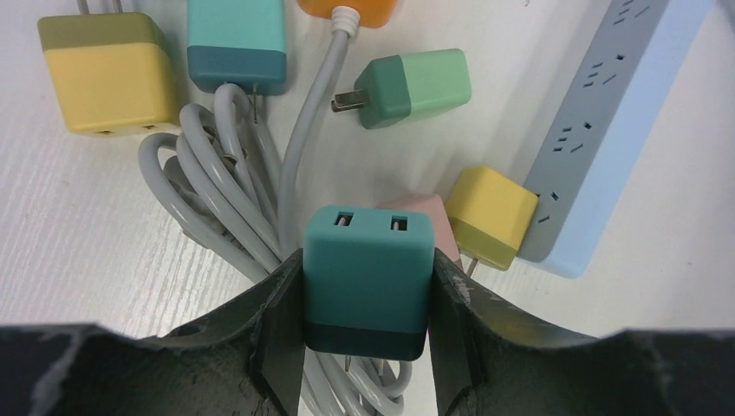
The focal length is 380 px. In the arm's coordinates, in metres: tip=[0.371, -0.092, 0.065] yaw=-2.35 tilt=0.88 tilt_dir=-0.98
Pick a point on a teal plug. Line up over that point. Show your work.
Teal plug: at (368, 246)
Spot straight below the gripper: (368, 256)
Offset right in the image: about -0.008 m
Offset up in the image: about 0.009 m
Image right, in the arm's axes = (cos(yaw), sin(yaw)) = (cos(-2.35), sin(-2.35)) = (-0.703, -0.711)
Image up, in the arm's axes = (-sin(yaw), cos(yaw)) = (0.711, -0.703)
Move = offset right * image right + offset up * image up = -0.008 * (-0.703, -0.711) + 0.009 * (0.711, -0.703) = (0.012, -0.001) m
New position = tip + move = (0.371, -0.092) + (0.012, -0.001) = (0.383, -0.093) m
Length of the move = sqrt(0.012^2 + (-0.001)^2) = 0.012 m
Already lined up (within 0.02 m)? 0.012 < 0.02, so yes
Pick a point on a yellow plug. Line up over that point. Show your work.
Yellow plug: at (491, 204)
Spot straight below the gripper: (368, 256)
Offset right in the image: about 0.069 m
Offset up in the image: about 0.019 m
Image right, in the arm's axes = (cos(yaw), sin(yaw)) = (cos(-2.35), sin(-2.35)) = (-0.703, -0.711)
Image up, in the arm's axes = (-sin(yaw), cos(yaw)) = (0.711, -0.703)
Move = offset right * image right + offset up * image up = 0.069 * (-0.703, -0.711) + 0.019 * (0.711, -0.703) = (-0.035, -0.062) m
New position = tip + move = (0.371, -0.092) + (-0.035, -0.062) = (0.336, -0.154) m
Length of the move = sqrt((-0.035)^2 + (-0.062)^2) = 0.071 m
Already lined up (within 0.02 m)? 0.071 >= 0.02, so no
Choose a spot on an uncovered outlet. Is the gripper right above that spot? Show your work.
Uncovered outlet: at (649, 28)
Spot straight below the gripper: (368, 256)
Offset right in the image: about 0.154 m
Offset up in the image: about 0.110 m
Image right, in the arm's axes = (cos(yaw), sin(yaw)) = (cos(-2.35), sin(-2.35)) = (-0.703, -0.711)
Image up, in the arm's axes = (-sin(yaw), cos(yaw)) = (0.711, -0.703)
Move = offset right * image right + offset up * image up = 0.154 * (-0.703, -0.711) + 0.110 * (0.711, -0.703) = (-0.030, -0.187) m
New position = tip + move = (0.371, -0.092) + (-0.030, -0.187) = (0.341, -0.279) m
Length of the move = sqrt((-0.030)^2 + (-0.187)^2) = 0.189 m
Lined up (within 0.02 m)? 0.189 >= 0.02, so no
